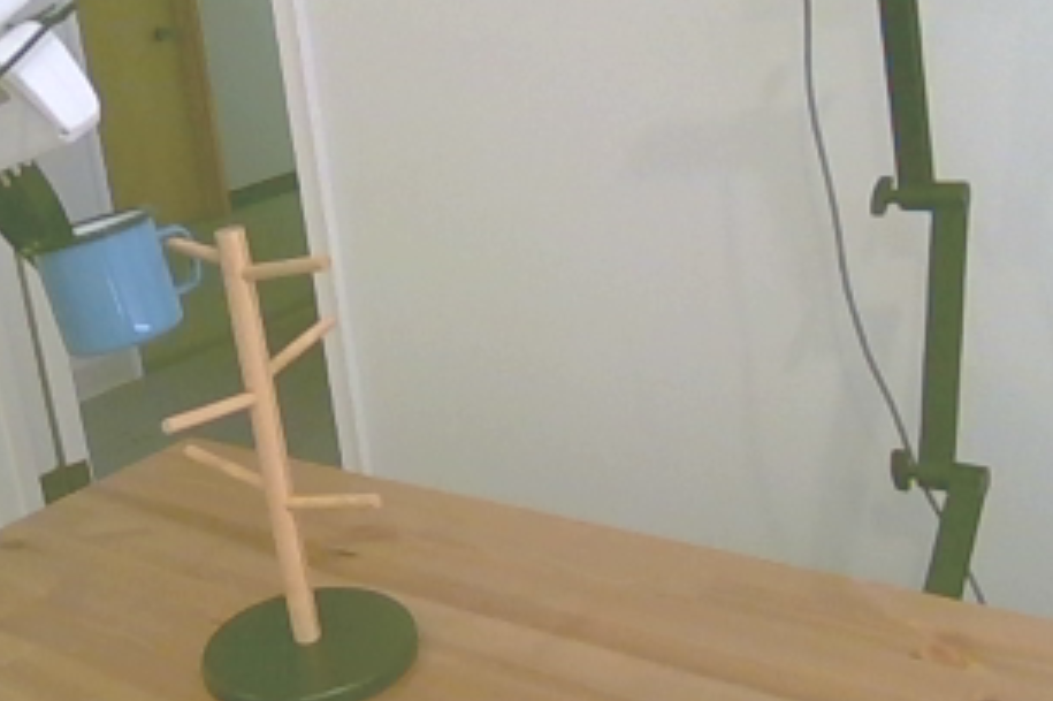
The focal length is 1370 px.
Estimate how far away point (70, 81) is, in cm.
82.9
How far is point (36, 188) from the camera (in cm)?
89.3
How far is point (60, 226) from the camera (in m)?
0.91
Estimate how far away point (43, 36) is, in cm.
82.5
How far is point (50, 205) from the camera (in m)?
0.90
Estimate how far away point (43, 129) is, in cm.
82.9
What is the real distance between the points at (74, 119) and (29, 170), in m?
0.08
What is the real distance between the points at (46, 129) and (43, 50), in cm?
4.7
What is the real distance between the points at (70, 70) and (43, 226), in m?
0.12
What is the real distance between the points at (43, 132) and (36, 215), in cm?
7.9
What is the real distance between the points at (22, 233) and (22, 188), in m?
0.04
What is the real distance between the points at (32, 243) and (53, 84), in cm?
13.4
